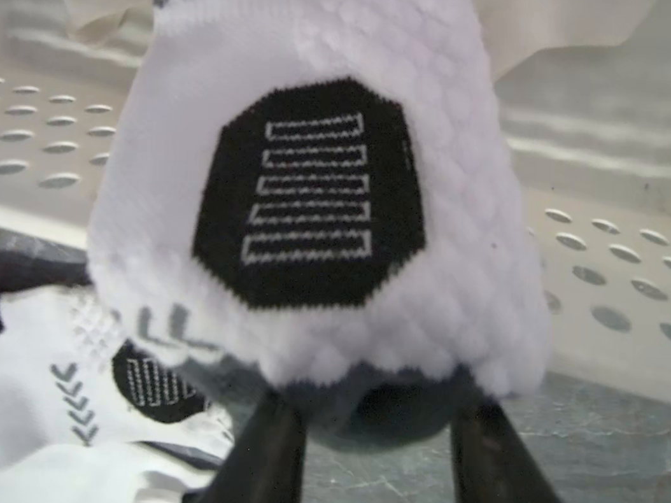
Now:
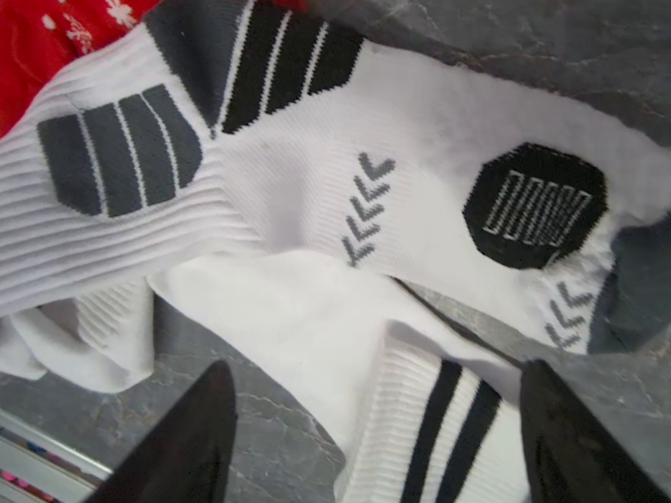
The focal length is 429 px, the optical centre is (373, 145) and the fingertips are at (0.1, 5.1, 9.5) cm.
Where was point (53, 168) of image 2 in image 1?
out of view
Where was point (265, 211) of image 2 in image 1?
out of view
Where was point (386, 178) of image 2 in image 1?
[75, 377]
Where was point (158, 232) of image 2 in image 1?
out of view
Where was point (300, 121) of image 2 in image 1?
out of view
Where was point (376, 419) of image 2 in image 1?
out of view
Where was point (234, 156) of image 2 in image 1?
out of view
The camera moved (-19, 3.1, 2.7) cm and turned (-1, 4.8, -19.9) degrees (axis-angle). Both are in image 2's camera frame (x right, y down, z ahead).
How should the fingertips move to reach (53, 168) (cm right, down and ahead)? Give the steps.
Match in image 1: out of view, so can't triangulate
Depth by eye ≈ 15.7 cm
Right of the camera = (x − centre x) × depth / focal length = (53 − 373) × 15.7 / 429 = -11.7 cm
Down from the camera = (y − centre y) × depth / focal length = (168 − 145) × 15.7 / 429 = 0.8 cm
From the fingertips = (right, down, depth) − fingertips = (-11.7, 0.8, 15.7) − (0.1, 5.1, 9.5) = (-11.8, -4.3, 6.2) cm
Between the fingers? no
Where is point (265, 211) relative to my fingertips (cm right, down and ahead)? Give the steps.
Match in image 1: out of view, so can't triangulate
Depth by eye ≈ 16.1 cm
Right of the camera ≈ -4.1 cm
Down from the camera ≈ 2.3 cm
From the fingertips = (right, down, depth) − fingertips = (-4.1, 2.3, 16.1) − (0.1, 5.1, 9.5) = (-4.2, -2.8, 6.6) cm
Between the fingers? no
